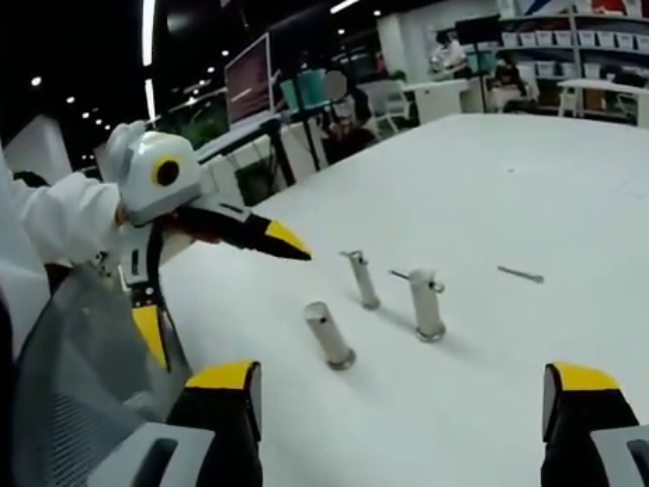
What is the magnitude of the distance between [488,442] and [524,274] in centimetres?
18.0

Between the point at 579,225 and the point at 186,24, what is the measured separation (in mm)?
5047

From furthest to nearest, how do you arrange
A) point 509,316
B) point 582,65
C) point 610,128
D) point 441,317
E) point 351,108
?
1. point 582,65
2. point 351,108
3. point 610,128
4. point 441,317
5. point 509,316

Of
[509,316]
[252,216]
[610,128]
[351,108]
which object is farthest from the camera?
[351,108]

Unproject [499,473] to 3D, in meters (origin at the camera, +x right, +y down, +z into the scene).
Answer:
(0.095, 0.144, 0.117)

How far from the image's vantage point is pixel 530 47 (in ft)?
11.16

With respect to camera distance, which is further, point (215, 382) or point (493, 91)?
point (493, 91)

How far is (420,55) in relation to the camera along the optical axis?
4.65 metres

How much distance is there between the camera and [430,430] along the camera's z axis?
0.17m

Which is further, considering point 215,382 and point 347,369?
point 347,369

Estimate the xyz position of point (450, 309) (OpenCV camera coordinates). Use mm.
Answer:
(114, 62, 253)

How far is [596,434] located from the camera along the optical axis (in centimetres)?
5.6

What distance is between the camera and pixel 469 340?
21.5 centimetres

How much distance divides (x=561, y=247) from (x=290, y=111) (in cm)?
207.2

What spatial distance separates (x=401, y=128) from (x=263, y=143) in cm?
202.1

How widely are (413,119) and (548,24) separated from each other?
10.814ft

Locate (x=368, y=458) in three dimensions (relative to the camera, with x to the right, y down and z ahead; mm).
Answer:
(21, 146, 163)

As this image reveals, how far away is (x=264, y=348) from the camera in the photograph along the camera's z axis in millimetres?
291

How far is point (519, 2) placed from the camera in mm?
3168

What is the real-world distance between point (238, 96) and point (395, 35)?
206.65 inches

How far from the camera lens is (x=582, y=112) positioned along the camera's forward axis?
3042 mm

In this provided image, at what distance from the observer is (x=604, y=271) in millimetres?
200
